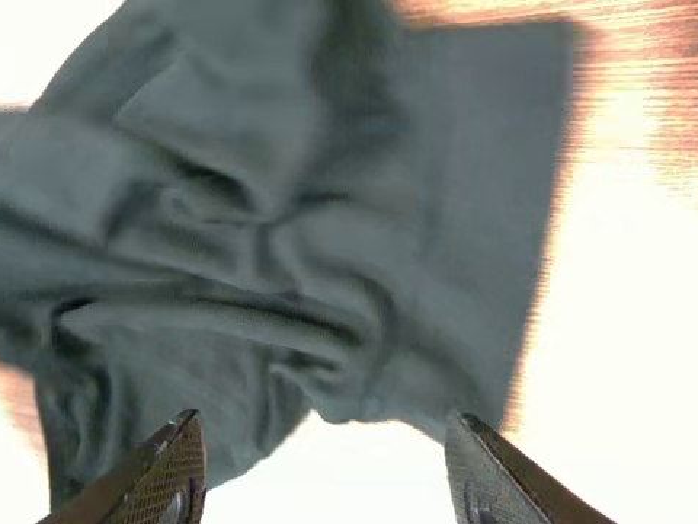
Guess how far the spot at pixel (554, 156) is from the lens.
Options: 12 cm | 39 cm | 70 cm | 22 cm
22 cm
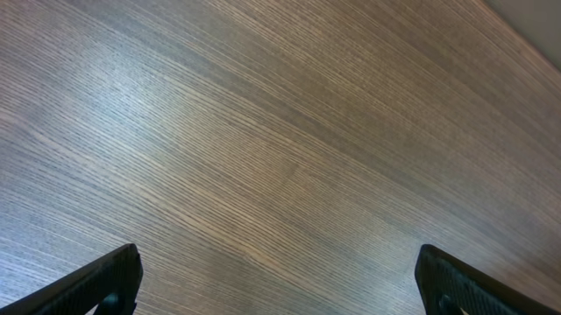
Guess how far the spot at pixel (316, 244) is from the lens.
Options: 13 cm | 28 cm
28 cm
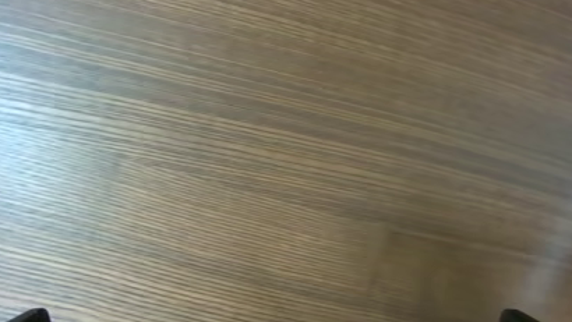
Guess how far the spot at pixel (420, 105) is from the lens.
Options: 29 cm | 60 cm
29 cm
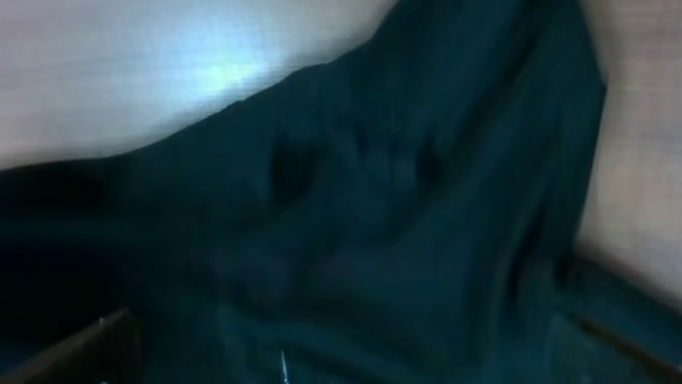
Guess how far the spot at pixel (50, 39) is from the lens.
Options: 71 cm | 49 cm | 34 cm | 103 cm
34 cm
